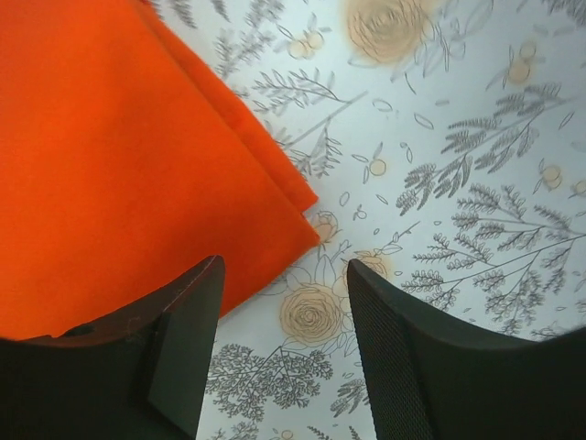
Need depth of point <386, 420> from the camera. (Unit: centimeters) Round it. about 9 centimeters
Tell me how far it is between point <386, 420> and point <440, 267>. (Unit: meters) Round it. about 0.14 meters
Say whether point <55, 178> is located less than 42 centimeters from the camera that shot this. yes
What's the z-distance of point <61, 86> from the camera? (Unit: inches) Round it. about 7 inches
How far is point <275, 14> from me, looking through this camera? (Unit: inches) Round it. about 7 inches
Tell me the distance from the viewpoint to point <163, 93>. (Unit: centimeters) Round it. about 17 centimeters
